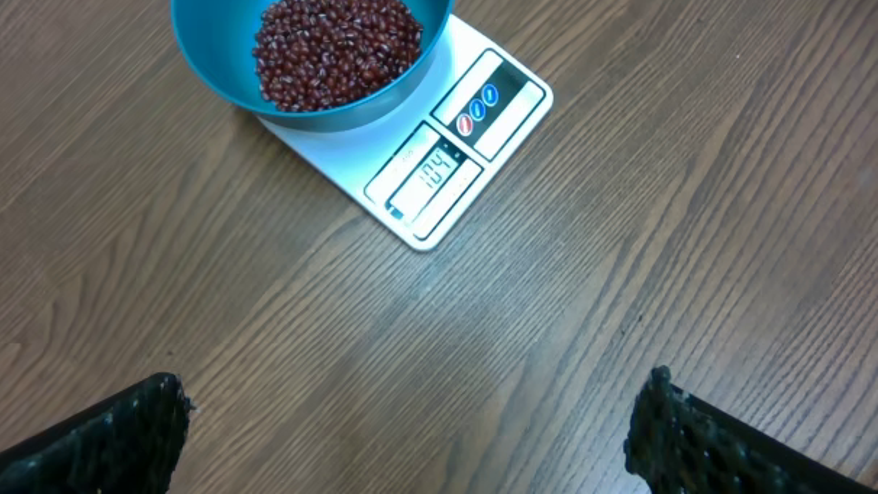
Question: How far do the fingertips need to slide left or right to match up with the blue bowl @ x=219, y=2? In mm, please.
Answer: 128 to the left

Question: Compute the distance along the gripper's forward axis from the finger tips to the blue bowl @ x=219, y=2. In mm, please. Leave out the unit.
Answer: 268

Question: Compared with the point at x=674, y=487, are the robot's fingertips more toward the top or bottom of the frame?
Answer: top

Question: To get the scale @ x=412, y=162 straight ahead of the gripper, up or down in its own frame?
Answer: down

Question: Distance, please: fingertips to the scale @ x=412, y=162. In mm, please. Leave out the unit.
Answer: 247

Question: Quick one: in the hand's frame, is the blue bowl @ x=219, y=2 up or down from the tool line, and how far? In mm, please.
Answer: 74 up

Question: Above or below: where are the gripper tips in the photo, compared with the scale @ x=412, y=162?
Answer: below

